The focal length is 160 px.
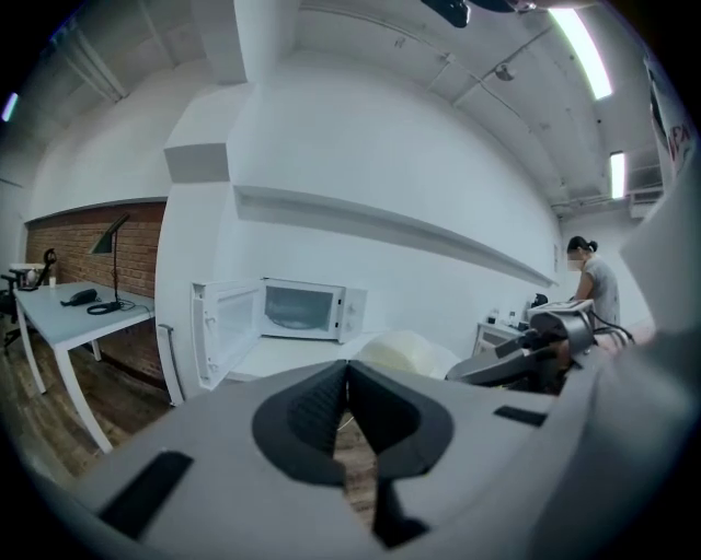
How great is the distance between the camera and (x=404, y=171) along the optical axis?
3.151ft

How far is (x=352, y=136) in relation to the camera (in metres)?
0.86

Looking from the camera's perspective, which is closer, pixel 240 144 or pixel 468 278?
pixel 240 144

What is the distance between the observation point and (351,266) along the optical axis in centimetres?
107.1

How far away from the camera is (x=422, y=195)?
1005mm

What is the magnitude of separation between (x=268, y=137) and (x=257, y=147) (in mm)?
93

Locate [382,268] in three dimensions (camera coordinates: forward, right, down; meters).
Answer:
(1.130, 0.226, -0.084)

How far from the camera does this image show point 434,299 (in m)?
1.26

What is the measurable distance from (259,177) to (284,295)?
0.67m

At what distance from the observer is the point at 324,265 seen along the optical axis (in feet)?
3.37

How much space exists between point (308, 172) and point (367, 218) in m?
0.48

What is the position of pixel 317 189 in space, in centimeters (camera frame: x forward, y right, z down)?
(83.4, -18.2, -50.2)

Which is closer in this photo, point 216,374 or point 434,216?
point 216,374

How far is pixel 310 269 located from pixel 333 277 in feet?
0.50

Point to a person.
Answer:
(594,287)

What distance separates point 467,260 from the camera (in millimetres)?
1361

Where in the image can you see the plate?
[404, 351]

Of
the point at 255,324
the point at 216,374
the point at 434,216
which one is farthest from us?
the point at 434,216

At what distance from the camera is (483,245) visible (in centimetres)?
123.6
